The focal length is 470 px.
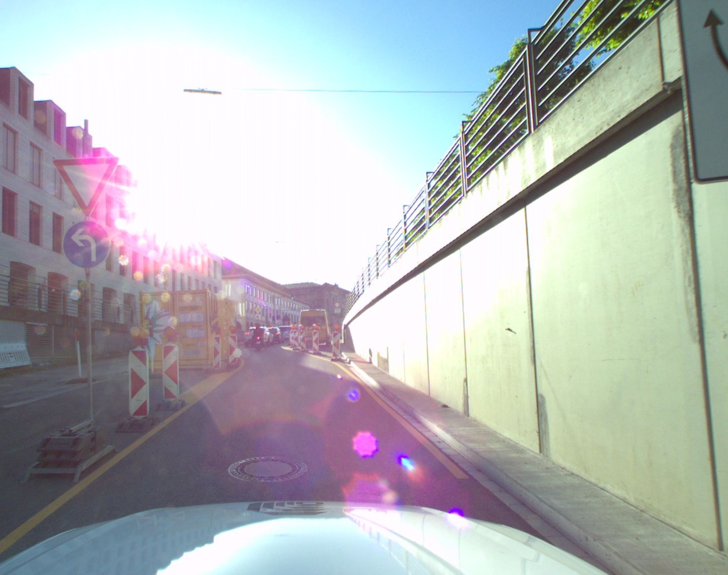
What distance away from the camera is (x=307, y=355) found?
75.0 feet

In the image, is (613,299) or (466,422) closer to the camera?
(613,299)

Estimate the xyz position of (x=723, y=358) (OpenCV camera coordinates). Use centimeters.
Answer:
(200, 41, 304)

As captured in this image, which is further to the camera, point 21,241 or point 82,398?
point 21,241

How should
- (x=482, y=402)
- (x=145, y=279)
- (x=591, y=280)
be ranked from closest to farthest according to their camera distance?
(x=591, y=280)
(x=482, y=402)
(x=145, y=279)

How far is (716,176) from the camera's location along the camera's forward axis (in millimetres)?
2555

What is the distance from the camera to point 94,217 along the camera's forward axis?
17.8 feet

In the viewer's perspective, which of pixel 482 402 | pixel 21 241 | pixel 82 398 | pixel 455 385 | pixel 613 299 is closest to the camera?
pixel 613 299

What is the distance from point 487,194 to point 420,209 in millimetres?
3683

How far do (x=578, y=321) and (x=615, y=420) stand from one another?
89 centimetres

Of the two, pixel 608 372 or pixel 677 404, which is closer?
pixel 677 404

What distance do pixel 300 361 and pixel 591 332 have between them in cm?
1578

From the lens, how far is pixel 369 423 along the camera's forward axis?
7128 mm

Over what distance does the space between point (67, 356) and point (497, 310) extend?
68.6ft

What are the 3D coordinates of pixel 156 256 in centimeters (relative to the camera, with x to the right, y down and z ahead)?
(-2129, -320, 4526)

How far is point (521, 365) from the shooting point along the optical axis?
5512 mm

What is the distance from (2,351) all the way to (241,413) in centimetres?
1306

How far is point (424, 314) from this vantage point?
936 centimetres

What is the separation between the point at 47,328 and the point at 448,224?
18.6 m

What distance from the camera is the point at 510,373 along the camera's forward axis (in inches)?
227

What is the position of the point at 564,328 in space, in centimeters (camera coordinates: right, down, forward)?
(180, 39, 470)

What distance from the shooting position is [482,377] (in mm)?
6568

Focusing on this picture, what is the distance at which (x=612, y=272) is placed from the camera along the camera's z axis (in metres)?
4.07
